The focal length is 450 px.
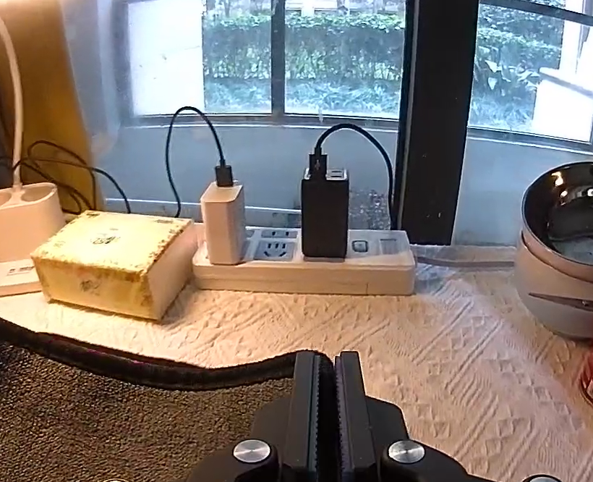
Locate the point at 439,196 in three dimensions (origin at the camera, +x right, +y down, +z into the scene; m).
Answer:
(0.164, -0.052, 0.496)

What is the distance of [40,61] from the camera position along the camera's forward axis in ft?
1.262

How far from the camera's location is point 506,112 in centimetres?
186.8

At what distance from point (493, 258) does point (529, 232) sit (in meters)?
0.128

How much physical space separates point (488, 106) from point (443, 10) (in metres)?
1.678

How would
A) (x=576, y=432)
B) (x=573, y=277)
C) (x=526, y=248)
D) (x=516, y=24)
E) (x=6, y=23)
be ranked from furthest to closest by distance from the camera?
(x=516, y=24) → (x=6, y=23) → (x=526, y=248) → (x=573, y=277) → (x=576, y=432)

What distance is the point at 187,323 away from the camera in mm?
330

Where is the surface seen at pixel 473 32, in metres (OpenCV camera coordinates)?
(0.184, -0.221, 0.410)

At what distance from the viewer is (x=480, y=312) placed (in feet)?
1.099

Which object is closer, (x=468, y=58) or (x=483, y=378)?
(x=483, y=378)

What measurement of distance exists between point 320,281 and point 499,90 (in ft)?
6.139

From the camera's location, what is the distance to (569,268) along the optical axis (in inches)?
9.70

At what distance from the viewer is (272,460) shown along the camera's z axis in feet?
0.250

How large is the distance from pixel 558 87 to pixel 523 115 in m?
0.229

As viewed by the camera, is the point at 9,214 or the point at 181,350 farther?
the point at 9,214

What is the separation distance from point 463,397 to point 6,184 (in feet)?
1.750

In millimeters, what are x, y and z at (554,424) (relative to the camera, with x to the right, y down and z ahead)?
(157, 113, 225)

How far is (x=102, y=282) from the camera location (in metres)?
0.321

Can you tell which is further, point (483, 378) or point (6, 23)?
point (6, 23)

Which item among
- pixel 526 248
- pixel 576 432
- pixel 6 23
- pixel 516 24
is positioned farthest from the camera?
pixel 516 24

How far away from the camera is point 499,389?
25.9 cm

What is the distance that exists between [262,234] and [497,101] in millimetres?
1853

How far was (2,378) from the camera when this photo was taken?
174mm
